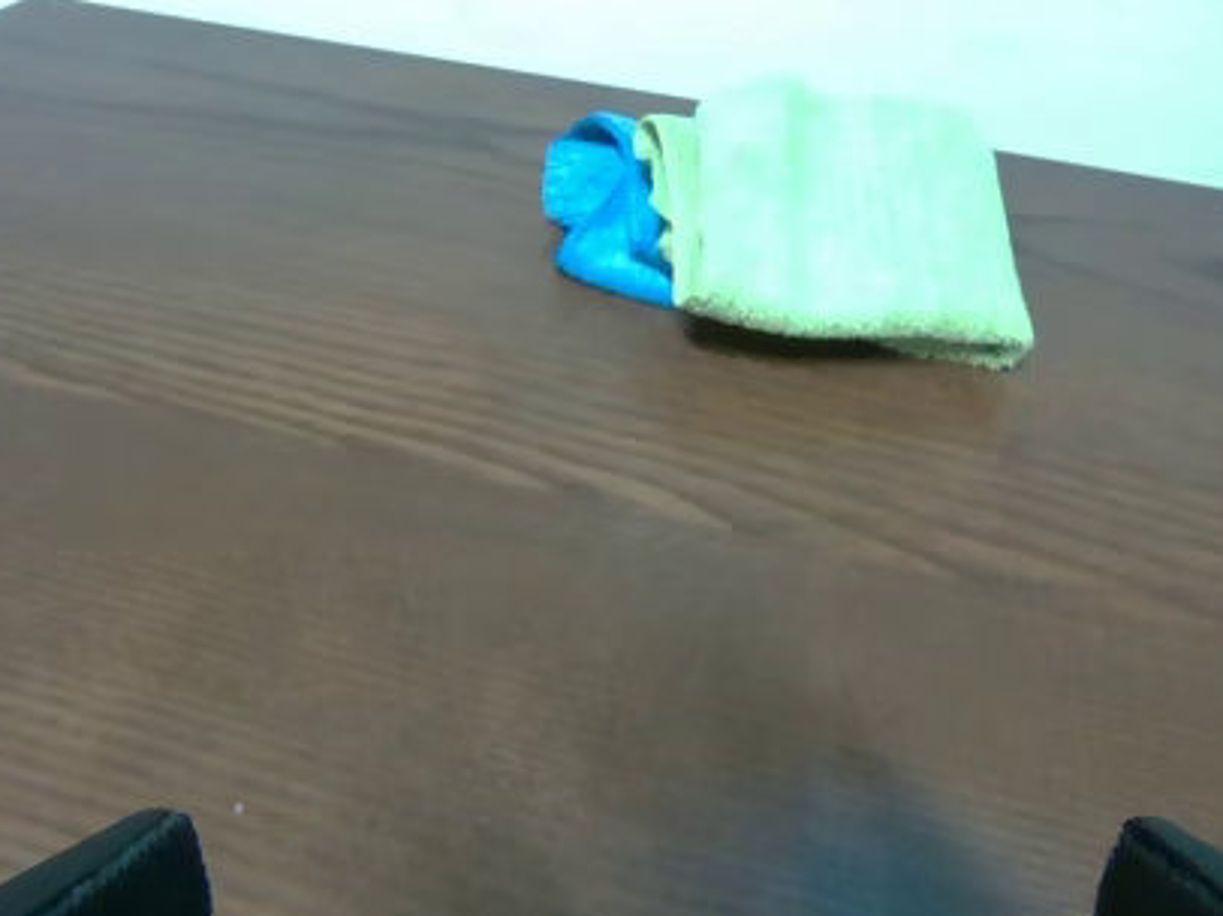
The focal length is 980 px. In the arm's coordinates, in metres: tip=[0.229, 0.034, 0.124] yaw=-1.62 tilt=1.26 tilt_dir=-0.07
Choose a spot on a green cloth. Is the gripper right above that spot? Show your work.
Green cloth: pixel (826, 200)
Going straight down, the gripper lands: below the image
Error right in the image ≈ 0.077 m
Error up in the image ≈ 0.316 m
Image right, in the arm's axes = (cos(yaw), sin(yaw)) = (cos(-1.62), sin(-1.62)) = (-0.049, -0.999)
Image up, in the arm's axes = (-sin(yaw), cos(yaw)) = (0.999, -0.049)
Move = error right × image right + error up × image up = 0.077 × (-0.049, -0.999) + 0.316 × (0.999, -0.049) = (0.312, -0.092) m
New position = tip + move = (0.229, 0.034) + (0.312, -0.092) = (0.541, -0.058) m
Length of the move = √(0.312² + (-0.092)²) = 0.325 m
Lined up (within 0.02 m)? 0.325 ≥ 0.02, so no
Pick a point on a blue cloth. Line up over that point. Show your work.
Blue cloth: pixel (597, 209)
Going straight down, the gripper lands: below the image
Error right in the image ≈ -0.013 m
Error up in the image ≈ 0.352 m
Image right, in the arm's axes = (cos(yaw), sin(yaw)) = (cos(-1.62), sin(-1.62)) = (-0.049, -0.999)
Image up, in the arm's axes = (-sin(yaw), cos(yaw)) = (0.999, -0.049)
Move = error right × image right + error up × image up = -0.013 × (-0.049, -0.999) + 0.352 × (0.999, -0.049) = (0.352, -0.004) m
New position = tip + move = (0.229, 0.034) + (0.352, -0.004) = (0.581, 0.030) m
Length of the move = √(0.352² + (-0.004)²) = 0.352 m
Lined up to begin with (within 0.02 m)? 0.352 ≥ 0.02, so no
